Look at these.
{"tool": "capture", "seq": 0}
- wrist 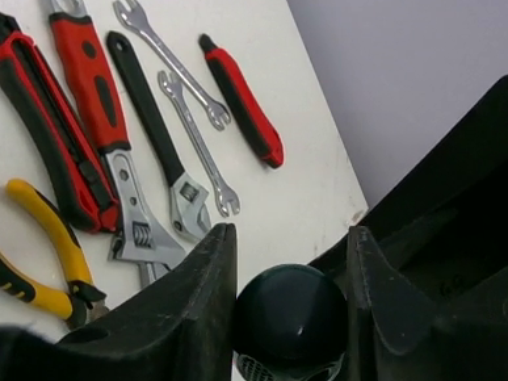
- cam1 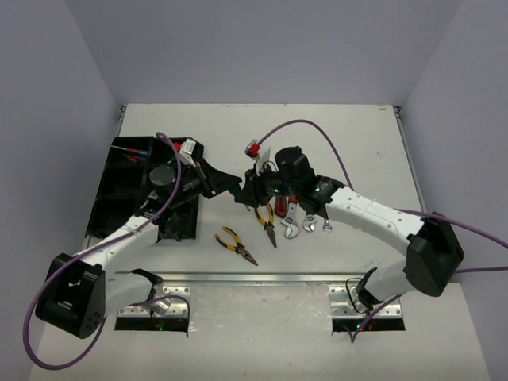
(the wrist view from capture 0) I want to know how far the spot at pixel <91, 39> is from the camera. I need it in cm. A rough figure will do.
39 cm
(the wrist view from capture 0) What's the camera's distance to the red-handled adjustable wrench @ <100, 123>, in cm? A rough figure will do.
38 cm
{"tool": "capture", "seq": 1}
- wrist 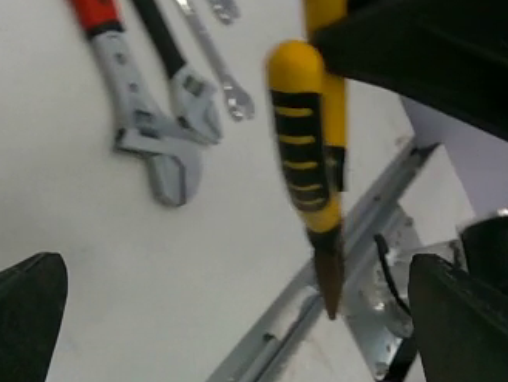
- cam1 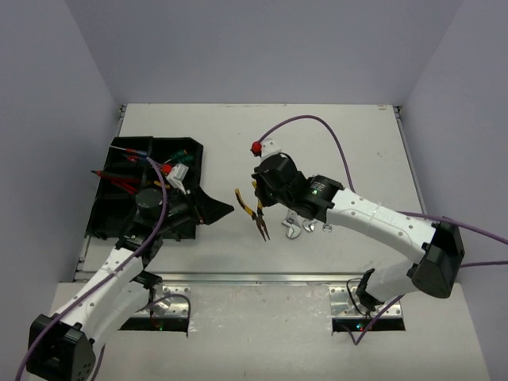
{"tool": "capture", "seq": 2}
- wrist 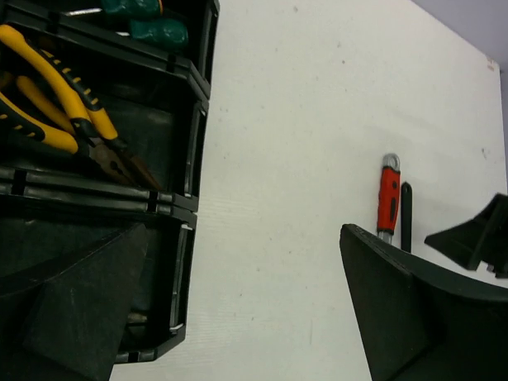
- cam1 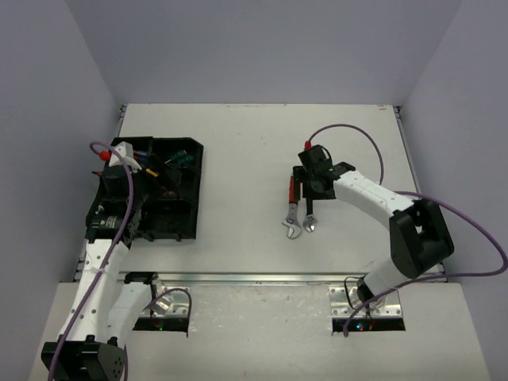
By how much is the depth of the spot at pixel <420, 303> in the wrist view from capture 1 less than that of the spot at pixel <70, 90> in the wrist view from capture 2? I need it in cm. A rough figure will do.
11 cm
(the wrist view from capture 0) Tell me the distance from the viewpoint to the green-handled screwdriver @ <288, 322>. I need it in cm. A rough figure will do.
13 cm
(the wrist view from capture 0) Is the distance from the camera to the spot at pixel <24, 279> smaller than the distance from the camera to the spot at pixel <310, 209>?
yes
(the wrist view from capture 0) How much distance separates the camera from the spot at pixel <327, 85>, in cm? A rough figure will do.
80 cm
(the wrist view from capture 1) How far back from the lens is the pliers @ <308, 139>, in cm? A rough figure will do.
16 cm
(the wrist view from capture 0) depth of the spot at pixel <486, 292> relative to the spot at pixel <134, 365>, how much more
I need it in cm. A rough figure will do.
8 cm
